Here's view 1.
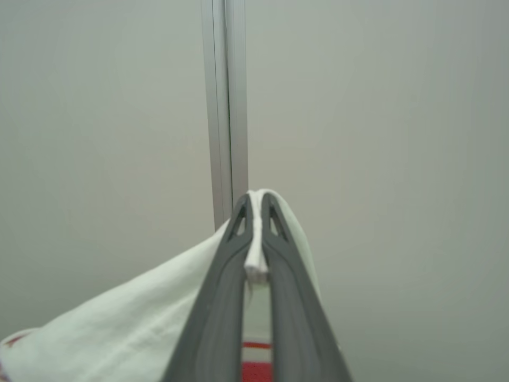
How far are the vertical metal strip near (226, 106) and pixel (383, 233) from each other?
345 millimeters

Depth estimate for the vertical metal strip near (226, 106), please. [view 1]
434 millimeters

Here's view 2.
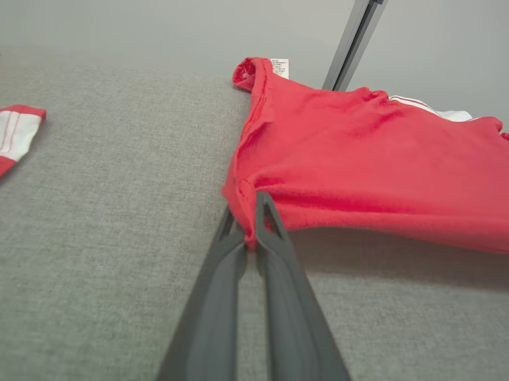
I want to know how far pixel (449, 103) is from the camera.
671 millimeters

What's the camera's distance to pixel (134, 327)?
112 millimeters

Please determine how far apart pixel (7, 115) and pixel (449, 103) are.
873 millimeters

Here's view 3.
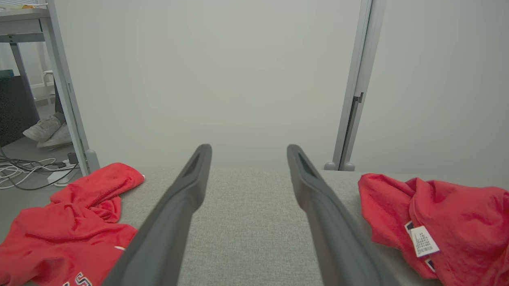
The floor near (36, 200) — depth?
886 millimeters

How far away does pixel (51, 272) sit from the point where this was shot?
201 millimeters

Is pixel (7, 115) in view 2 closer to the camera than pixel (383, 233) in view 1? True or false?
True

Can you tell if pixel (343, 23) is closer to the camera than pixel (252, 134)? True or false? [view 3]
True

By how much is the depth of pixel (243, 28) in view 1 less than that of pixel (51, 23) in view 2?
154 millimeters

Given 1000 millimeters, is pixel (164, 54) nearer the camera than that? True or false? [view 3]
True

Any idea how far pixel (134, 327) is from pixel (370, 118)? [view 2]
251 millimeters

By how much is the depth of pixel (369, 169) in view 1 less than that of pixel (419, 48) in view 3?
161 millimeters

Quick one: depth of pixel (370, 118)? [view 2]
249 millimeters

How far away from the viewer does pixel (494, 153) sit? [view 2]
262 millimeters

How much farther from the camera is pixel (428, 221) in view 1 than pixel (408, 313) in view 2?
281 millimeters

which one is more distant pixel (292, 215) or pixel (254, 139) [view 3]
Pixel (254, 139)

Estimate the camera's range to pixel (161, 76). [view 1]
437 millimeters

